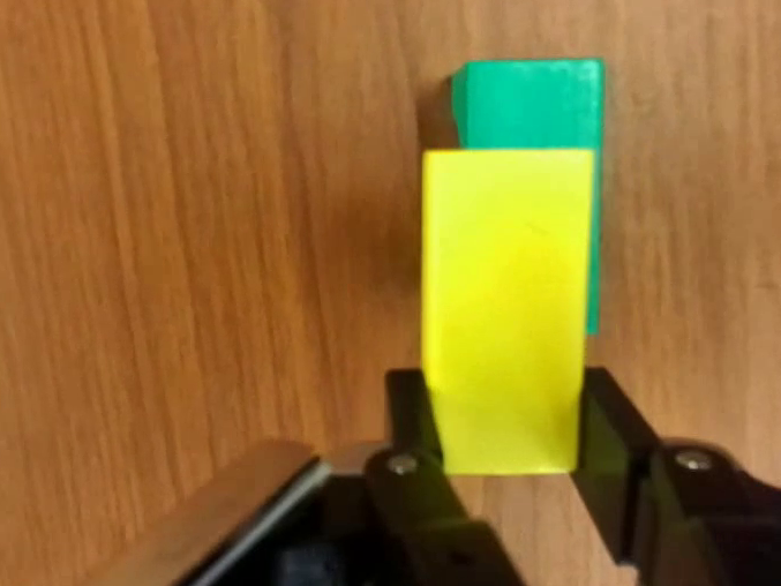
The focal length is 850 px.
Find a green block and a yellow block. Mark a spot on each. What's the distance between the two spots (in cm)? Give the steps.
Green block: at (527, 103), depth ≈ 17.6 cm
Yellow block: at (507, 198), depth ≈ 14.7 cm
Gap in the image plane ≈ 2.6 cm
Depth gap = 17.6 − 14.7 = 2.9 cm
Straight-line distance = √(gap in the image plane² + depth gap²) = √(2.6² + 2.9²) = 3.9 cm
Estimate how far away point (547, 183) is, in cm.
14.7
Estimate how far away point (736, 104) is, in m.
0.214
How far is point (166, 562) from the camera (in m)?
0.102
